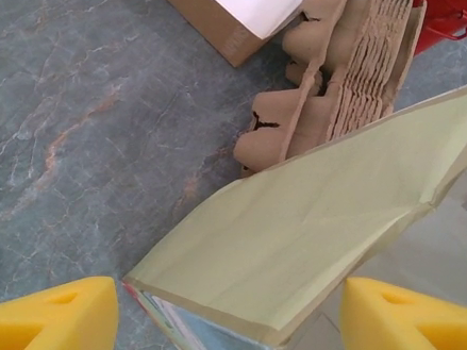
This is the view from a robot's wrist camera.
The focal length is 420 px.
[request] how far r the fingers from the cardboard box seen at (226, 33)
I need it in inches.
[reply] 11.8 in
